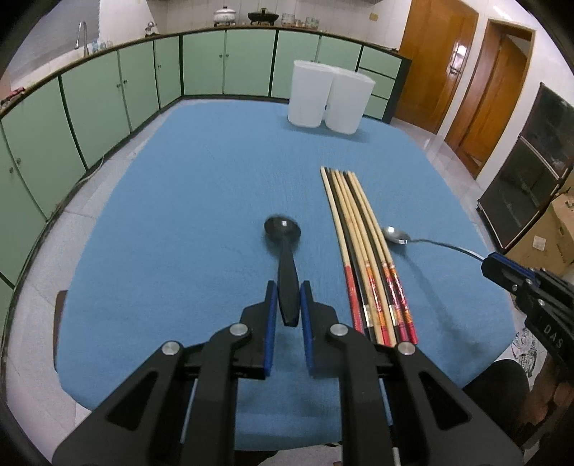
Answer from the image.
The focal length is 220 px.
Q1. Where in the image can you see a blue table?
A1. column 187, row 201

Q2. Which has the larger depth value, the metal spoon at column 396, row 235 or pixel column 438, row 228?
A2. Pixel column 438, row 228

